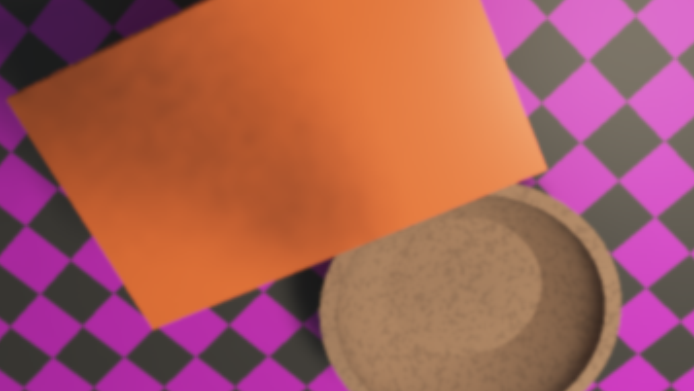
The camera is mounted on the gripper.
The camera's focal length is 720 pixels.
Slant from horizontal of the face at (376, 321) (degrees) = 41
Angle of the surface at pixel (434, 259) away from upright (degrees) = 90
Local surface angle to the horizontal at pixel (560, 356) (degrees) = 51
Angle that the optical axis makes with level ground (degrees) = 68
